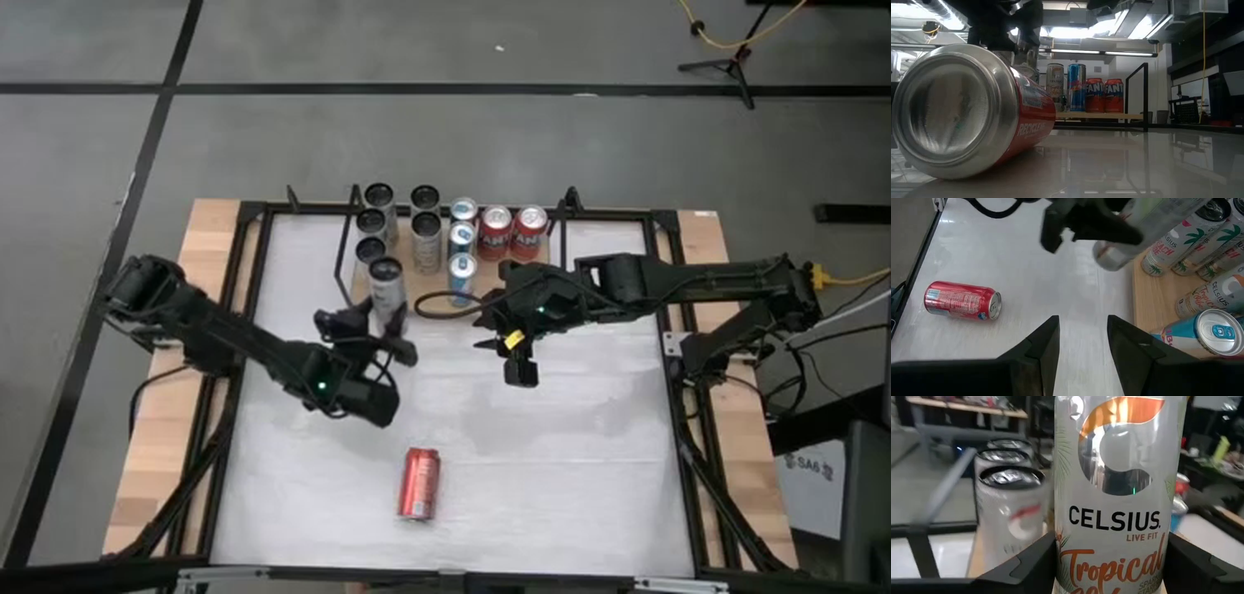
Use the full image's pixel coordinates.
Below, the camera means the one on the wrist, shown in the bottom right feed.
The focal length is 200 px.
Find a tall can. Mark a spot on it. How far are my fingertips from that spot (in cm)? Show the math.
Where the fingertips would meet: pixel (1102, 539), depth ≈ 11.0 cm
Tall can: pixel (1117, 502), depth ≈ 6.5 cm
Ahead = object depth - fingertip depth = 6.5 - 11.0 = -4.5 cm
Right of the fingertips ≈ 0.0 cm
Down from the fingertips ≈ -2.0 cm
Distance = √(ahead² + right² + down²) = √((-4.5)² + 0.0² + (-2.0)²) = 4.9 cm
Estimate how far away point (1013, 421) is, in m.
2.96
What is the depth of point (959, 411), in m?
2.61
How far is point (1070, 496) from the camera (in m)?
0.07
